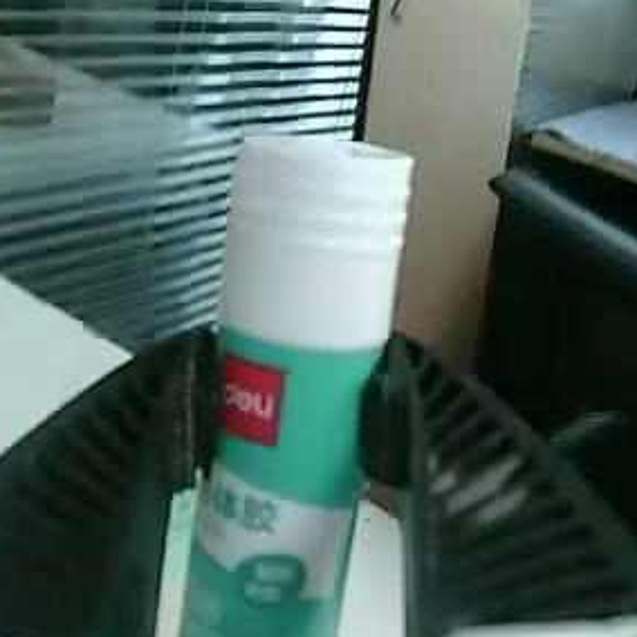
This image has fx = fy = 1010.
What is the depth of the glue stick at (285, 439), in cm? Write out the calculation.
Actual size ≈ 1.8 cm
Endpoints: (218, 431), (358, 448)
Size in the image = √((358 - 218)² + (448 - 431)²) = 141 px
Distance from the camera = focal length × actual size / size in the image = 1010 × 1.8 / 141 = 12.9 cm
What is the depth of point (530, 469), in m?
0.104
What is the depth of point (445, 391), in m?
0.119
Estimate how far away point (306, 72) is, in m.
1.175
